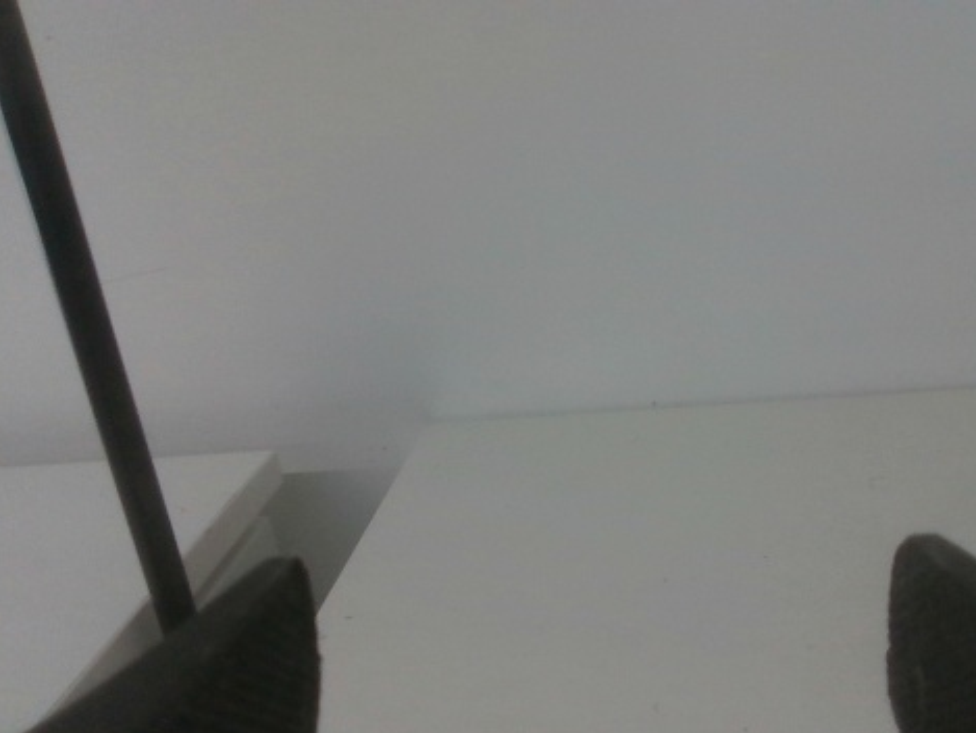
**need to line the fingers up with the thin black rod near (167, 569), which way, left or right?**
My answer: left.

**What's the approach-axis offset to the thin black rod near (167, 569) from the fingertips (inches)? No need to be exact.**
About 12 inches, forward only.

